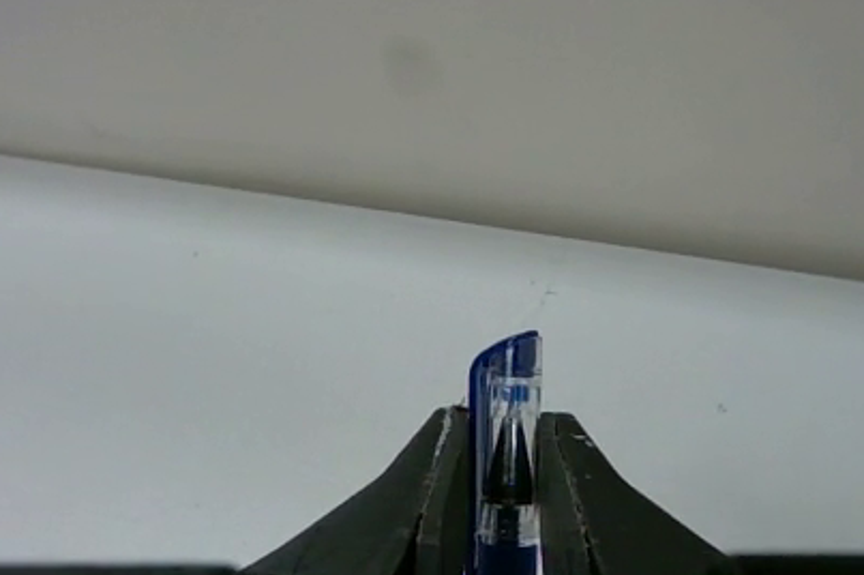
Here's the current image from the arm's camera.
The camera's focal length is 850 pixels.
jaw tip to the blue pen near x=504, y=535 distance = 0.7 inches.
